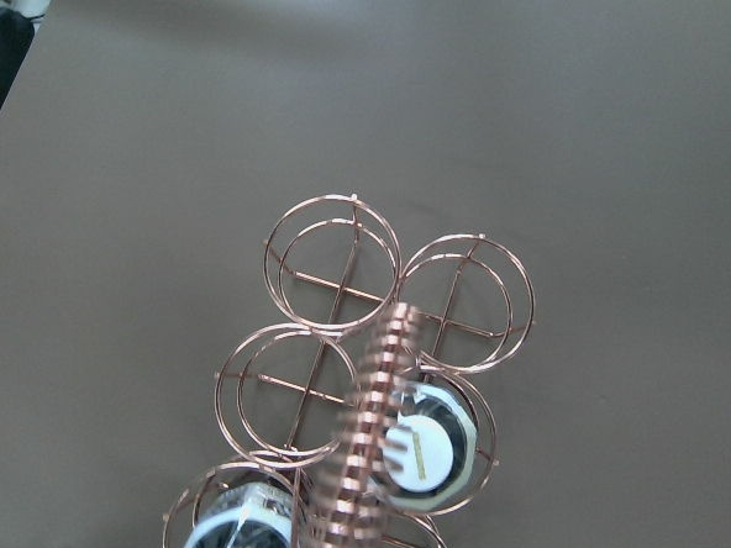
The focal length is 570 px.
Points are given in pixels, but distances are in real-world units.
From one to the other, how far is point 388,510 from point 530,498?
0.177 m

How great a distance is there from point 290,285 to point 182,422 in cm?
13.5

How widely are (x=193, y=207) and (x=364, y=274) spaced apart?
15.2 centimetres

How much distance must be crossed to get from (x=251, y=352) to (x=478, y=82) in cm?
29.0

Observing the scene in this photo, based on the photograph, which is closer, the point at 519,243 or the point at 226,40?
the point at 519,243

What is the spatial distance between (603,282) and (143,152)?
15.31 inches

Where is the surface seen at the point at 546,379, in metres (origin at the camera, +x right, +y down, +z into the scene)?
(0.140, 0.082, 0.440)

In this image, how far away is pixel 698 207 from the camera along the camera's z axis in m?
0.456

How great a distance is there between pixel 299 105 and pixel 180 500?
0.328m

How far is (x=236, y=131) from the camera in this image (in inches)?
19.02

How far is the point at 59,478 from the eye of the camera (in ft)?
1.457

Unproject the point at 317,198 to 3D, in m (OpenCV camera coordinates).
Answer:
(-0.039, -0.062, 0.469)

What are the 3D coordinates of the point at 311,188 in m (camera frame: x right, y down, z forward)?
(-0.044, -0.070, 0.473)

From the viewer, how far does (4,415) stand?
0.454 meters

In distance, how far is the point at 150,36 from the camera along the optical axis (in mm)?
500

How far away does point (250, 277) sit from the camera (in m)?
0.463

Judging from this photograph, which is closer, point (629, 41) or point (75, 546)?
point (75, 546)

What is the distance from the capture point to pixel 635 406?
0.434m

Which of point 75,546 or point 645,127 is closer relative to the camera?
point 75,546

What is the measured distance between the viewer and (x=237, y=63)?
1.617 ft

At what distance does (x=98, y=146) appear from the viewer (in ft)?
1.595
